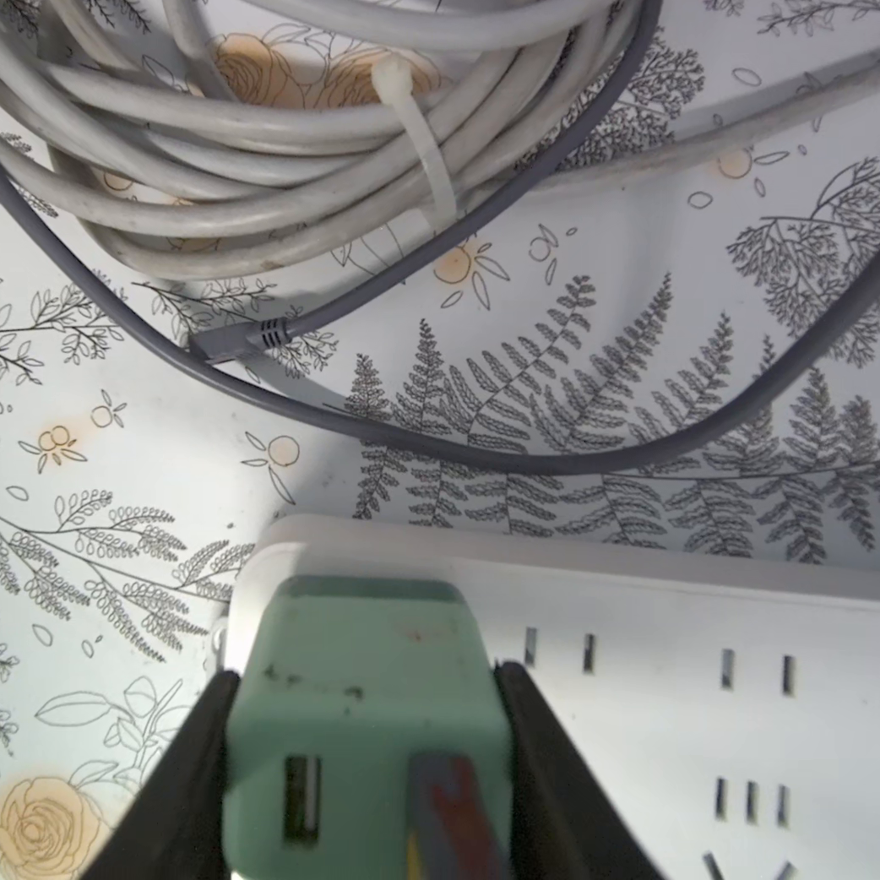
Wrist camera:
I'm trying to aim at the loose grey connector located at (x=244, y=341) — tell me the sideways and up/down shift. No need to be exact.
=> About 3 centimeters to the left and 3 centimeters up.
What left-right shift would put the TCP in line with the white power strip located at (x=814, y=658)? No need to be exact.
=> I'd say 9 centimeters to the right.
How far forward is the white power strip located at (x=814, y=658), measured from the fingertips along where the gripper points? No need to be exact.
=> I'd say 2 centimeters.
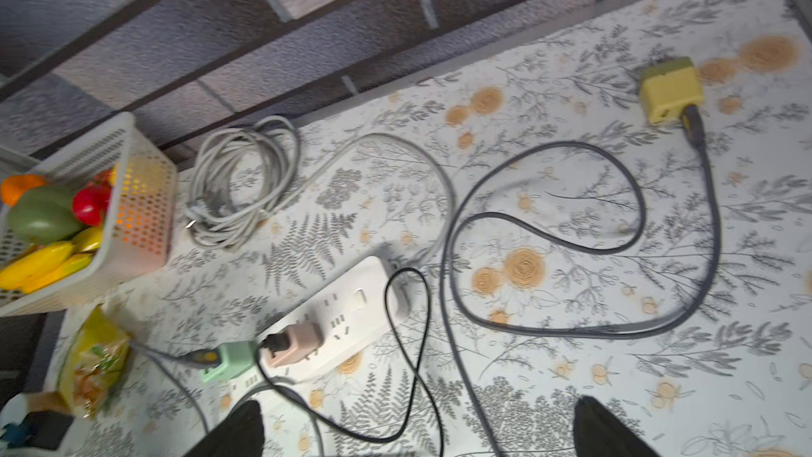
I'm trying to aim at the yellow charger located at (x=671, y=89) — tell me the sideways and up/down shift. No need to be exact.
=> About 24 centimeters to the right and 6 centimeters up.
How far forward is the yellow charger located at (x=671, y=89), measured from the fingertips along where the gripper points? No need to be exact.
=> I'd say 27 centimeters.
